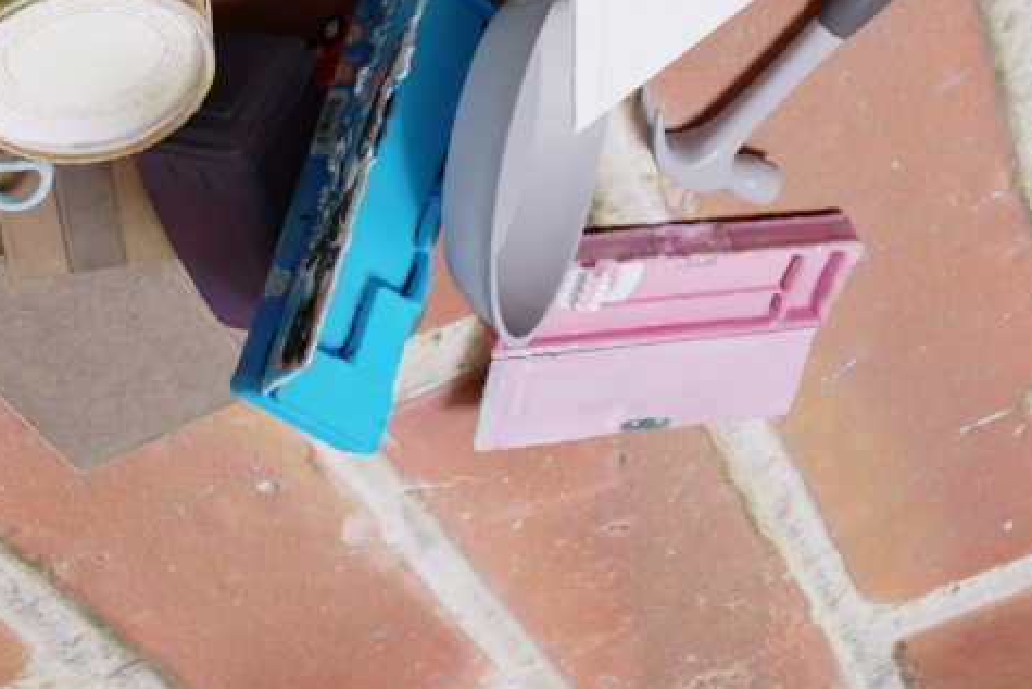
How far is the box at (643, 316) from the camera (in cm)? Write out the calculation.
Edge pixels: (474, 446), (851, 223)
Actual size ≈ 28.0 cm
Size in the image = sqrt((851 - 474)^2 + (446 - 223)^2) = 438 px
Focal length ≈ 1990 px
Depth = focal length * actual size / size in the image = 1990 * 28.0 / 438 = 127.2 cm
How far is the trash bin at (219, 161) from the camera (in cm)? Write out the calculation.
Edge pixels: (315, 40), (221, 324)
Actual size ≈ 15.3 cm
Size in the image = sqrt((315 - 221)^2 + (324 - 40)^2) = 299 px
Depth = focal length * actual size / size in the image = 1990 * 15.3 / 299 = 101.8 cm
